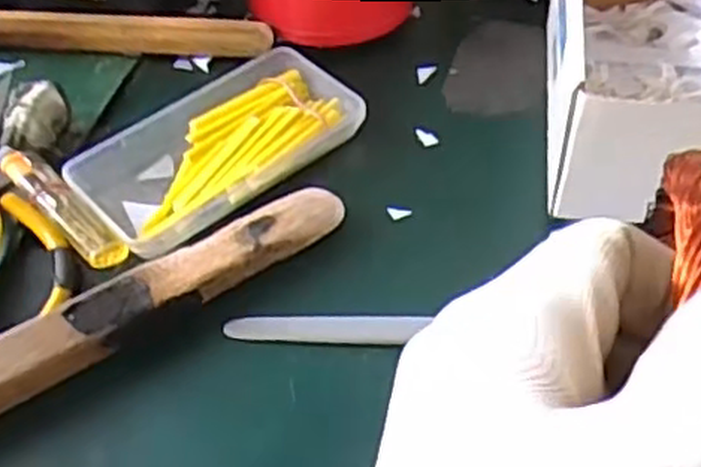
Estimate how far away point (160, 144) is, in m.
0.456
